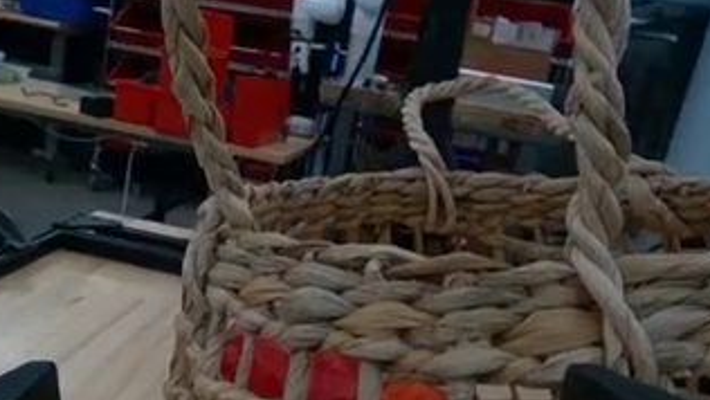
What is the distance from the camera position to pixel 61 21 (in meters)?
3.969

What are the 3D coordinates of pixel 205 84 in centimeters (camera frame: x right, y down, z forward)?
(-3.3, -2.5, 16.0)

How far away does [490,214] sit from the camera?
424mm

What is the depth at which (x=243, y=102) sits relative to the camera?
2.177 metres

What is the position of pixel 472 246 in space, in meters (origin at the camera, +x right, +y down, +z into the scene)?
(0.065, 0.027, 0.422)

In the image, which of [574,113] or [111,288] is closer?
[574,113]

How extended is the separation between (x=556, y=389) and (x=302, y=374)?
5.3 centimetres

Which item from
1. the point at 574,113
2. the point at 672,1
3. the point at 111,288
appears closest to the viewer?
the point at 574,113

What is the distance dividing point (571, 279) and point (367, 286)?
4.1cm

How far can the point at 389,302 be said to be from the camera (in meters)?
0.156

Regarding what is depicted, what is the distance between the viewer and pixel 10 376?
90 mm

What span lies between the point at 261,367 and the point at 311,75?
87.11 inches

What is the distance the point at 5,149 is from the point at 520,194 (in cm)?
414.2

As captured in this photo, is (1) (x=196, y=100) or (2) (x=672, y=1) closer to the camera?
(1) (x=196, y=100)

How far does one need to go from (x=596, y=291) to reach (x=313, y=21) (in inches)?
87.04

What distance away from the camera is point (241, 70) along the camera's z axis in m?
2.214

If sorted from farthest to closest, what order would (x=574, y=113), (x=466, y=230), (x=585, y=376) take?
(x=466, y=230) > (x=574, y=113) > (x=585, y=376)

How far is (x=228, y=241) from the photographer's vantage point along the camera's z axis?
180mm

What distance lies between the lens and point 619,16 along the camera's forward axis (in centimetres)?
14.4

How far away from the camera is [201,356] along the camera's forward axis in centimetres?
18.4

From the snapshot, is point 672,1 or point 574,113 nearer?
point 574,113

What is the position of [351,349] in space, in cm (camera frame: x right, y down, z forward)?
(-0.1, 3.2, 15.4)

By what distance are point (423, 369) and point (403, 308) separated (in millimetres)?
13
